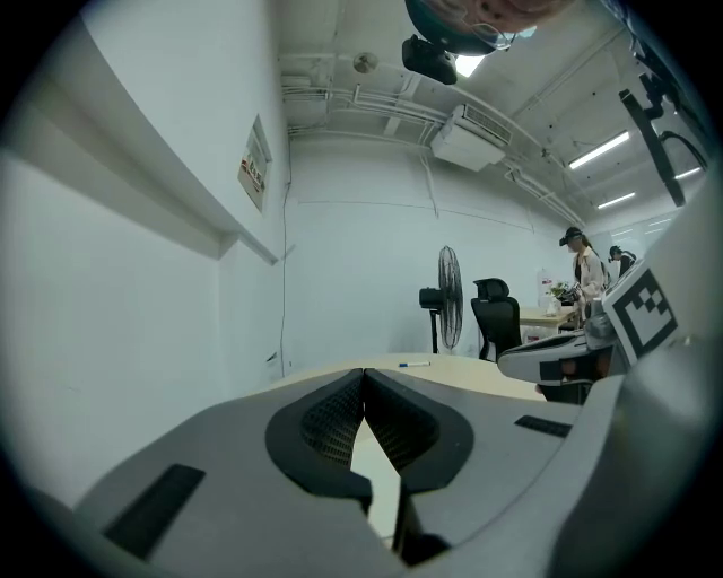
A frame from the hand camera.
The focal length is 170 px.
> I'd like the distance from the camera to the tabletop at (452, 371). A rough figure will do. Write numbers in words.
Sixty-four centimetres
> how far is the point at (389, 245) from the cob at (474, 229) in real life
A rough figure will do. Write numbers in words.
Not in view
